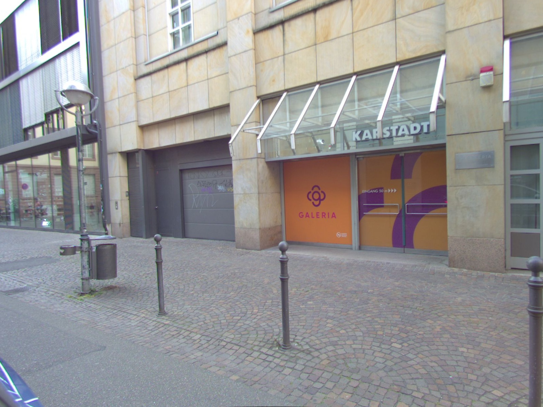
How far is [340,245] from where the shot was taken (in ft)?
27.9

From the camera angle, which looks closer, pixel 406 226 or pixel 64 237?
pixel 406 226

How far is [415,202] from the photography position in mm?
7456

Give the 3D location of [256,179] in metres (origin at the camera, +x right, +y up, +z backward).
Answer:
(-0.38, 0.59, -8.66)

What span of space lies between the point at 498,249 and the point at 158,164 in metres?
10.4

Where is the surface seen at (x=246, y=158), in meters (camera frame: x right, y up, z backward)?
(-0.64, 1.13, -8.80)

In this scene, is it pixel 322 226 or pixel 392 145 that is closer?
pixel 392 145

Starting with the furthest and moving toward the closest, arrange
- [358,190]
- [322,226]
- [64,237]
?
[64,237] > [322,226] > [358,190]

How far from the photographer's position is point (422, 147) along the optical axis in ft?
23.8

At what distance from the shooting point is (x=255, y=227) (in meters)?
8.74

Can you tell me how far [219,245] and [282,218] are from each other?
6.68ft

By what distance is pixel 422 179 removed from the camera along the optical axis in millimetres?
7343

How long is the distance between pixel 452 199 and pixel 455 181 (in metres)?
0.32

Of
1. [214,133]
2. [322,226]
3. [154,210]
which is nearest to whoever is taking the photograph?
[322,226]

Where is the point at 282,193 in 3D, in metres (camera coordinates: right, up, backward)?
(0.30, 0.26, -9.39)

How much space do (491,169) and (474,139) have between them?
57cm

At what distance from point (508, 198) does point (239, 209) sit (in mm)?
5898

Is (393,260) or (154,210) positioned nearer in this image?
(393,260)

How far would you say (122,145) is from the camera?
12166mm

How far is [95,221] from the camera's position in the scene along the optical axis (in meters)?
15.1

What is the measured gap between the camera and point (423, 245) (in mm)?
7401

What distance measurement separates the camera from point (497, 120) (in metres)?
5.62

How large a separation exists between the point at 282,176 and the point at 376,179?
2580mm
